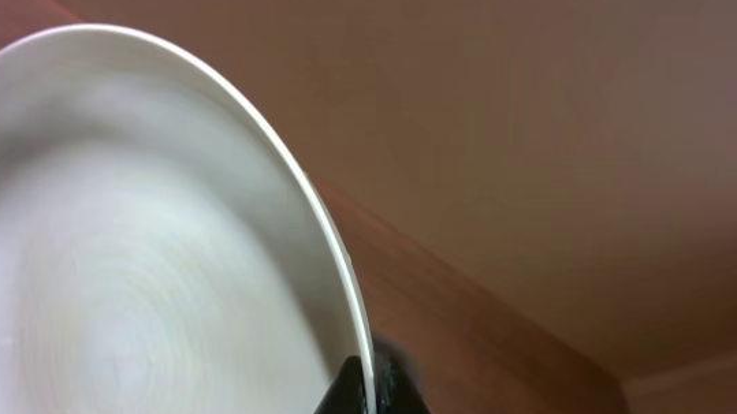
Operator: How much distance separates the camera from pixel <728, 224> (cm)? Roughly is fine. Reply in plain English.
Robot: I'd say 58 cm.
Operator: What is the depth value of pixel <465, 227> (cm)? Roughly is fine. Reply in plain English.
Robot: 63 cm.
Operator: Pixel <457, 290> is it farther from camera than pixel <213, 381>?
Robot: yes
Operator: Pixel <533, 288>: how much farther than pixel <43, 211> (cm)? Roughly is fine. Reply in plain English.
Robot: Something like 57 cm.
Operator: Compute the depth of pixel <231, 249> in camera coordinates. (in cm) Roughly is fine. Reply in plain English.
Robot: Estimated at 12 cm.
